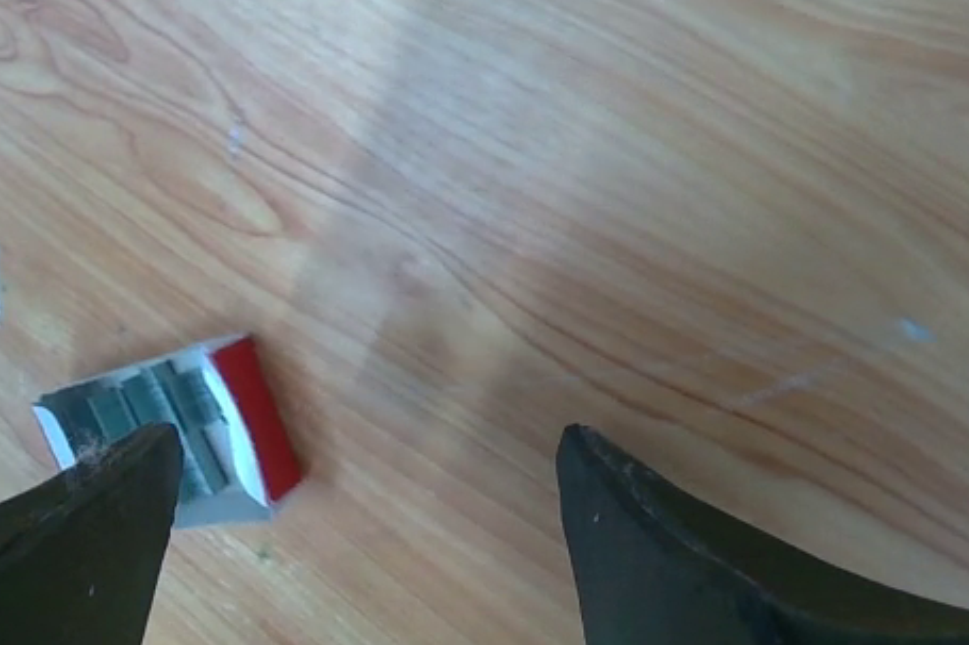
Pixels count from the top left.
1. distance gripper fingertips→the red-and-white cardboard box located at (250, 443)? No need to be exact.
4 centimetres
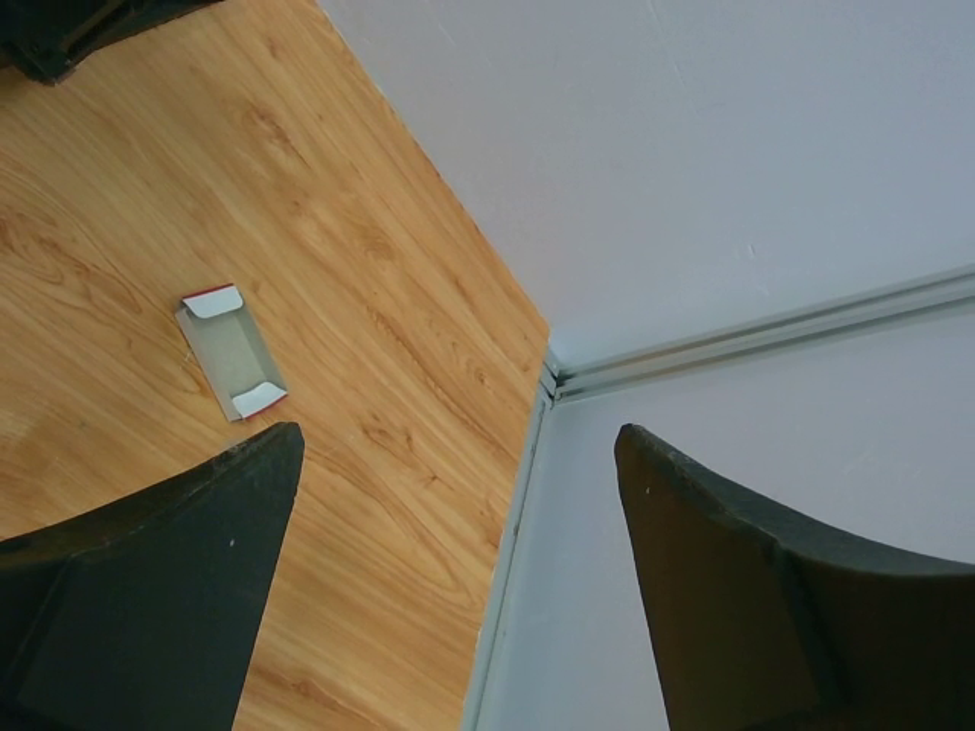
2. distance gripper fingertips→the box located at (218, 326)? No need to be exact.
25 centimetres
